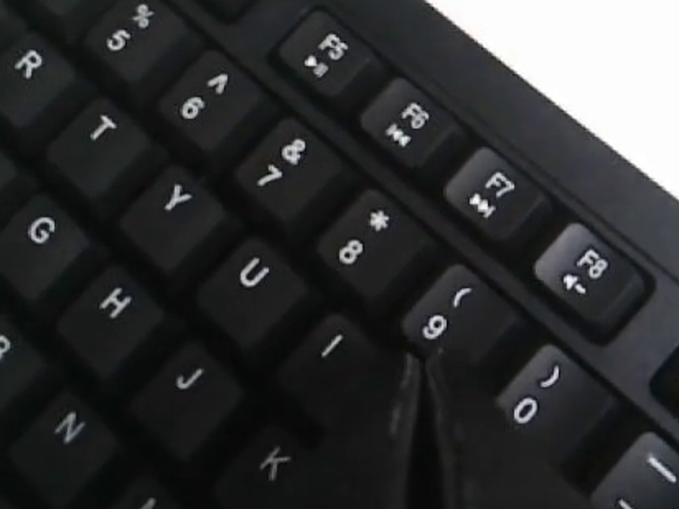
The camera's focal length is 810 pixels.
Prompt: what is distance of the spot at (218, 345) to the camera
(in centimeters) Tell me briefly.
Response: About 13.3 cm from the camera.

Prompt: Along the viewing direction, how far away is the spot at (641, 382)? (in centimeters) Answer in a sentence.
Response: The spot at (641, 382) sits about 11.9 cm away.

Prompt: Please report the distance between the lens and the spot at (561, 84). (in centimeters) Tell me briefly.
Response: About 15.3 cm from the camera.

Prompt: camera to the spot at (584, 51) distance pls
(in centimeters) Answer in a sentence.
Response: It's roughly 15.5 cm from the lens.

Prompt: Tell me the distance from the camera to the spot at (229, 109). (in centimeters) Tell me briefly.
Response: Approximately 13.9 cm.

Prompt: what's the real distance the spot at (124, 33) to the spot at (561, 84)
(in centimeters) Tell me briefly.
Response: Roughly 8.1 cm.

